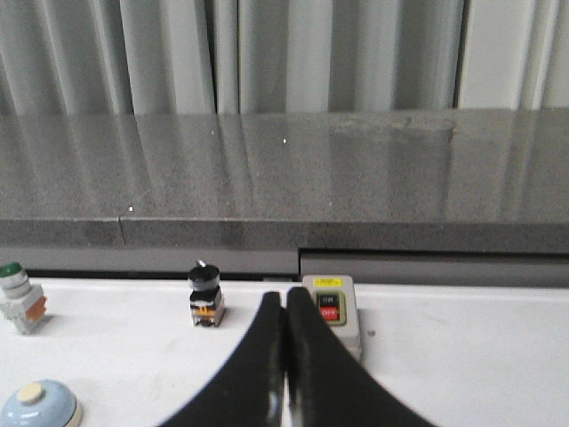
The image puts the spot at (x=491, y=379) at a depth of 418 mm.
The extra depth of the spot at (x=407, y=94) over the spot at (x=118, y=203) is 522 mm.
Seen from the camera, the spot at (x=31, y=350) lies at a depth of 474 mm.
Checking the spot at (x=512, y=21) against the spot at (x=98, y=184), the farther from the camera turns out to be the spot at (x=512, y=21).
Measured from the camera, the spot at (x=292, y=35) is 1086 mm away.
